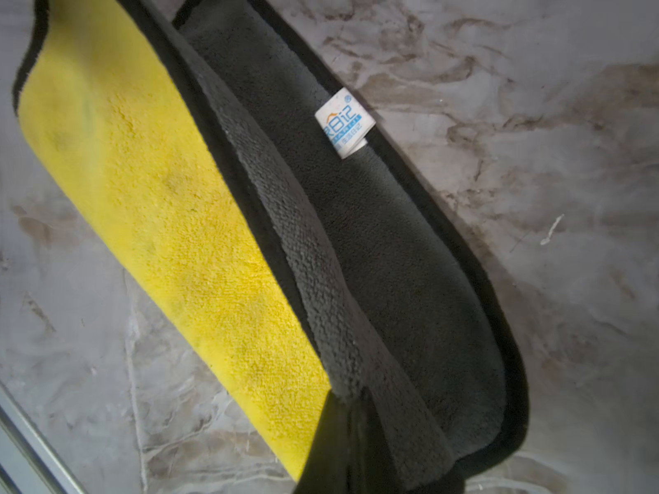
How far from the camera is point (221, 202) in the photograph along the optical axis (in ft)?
0.472

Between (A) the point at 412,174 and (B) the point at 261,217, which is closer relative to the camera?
(B) the point at 261,217

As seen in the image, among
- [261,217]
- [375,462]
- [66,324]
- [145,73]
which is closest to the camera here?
[375,462]

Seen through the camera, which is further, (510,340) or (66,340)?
(66,340)

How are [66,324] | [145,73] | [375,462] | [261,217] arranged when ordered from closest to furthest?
[375,462] → [261,217] → [145,73] → [66,324]

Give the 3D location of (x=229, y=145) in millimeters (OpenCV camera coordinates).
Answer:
(-38, -36, 108)

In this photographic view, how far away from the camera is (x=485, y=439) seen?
0.442 feet

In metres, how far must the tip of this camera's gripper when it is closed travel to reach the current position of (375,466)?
0.032

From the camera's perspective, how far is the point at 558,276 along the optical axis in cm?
13.0

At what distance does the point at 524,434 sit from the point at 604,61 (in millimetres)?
176

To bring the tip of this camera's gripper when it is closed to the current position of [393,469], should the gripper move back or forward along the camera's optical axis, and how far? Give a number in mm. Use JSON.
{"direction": "back", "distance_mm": 32}

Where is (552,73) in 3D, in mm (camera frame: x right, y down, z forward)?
(113, -82, 131)

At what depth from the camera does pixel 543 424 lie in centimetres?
13.2

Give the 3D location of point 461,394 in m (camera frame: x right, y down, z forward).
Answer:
(0.069, 0.071, 0.139)

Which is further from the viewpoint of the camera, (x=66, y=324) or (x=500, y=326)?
(x=66, y=324)

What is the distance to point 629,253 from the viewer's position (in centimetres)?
12.3

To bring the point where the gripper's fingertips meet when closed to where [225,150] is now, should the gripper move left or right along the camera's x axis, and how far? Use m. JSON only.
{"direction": "left", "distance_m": 0.047}

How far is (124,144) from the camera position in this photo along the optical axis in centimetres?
16.4

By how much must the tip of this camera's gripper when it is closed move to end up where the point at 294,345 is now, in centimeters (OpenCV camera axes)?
(-2.4, -0.5, 4.2)

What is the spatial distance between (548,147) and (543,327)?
84 mm

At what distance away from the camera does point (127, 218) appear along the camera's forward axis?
174 mm

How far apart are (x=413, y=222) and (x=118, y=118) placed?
0.171 meters

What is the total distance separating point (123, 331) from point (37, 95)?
0.151m

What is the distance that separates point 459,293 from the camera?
0.458 feet

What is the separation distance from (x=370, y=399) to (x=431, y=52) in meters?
0.160

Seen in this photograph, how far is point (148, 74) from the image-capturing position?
14.8 centimetres

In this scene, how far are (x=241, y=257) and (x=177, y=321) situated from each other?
0.205 ft
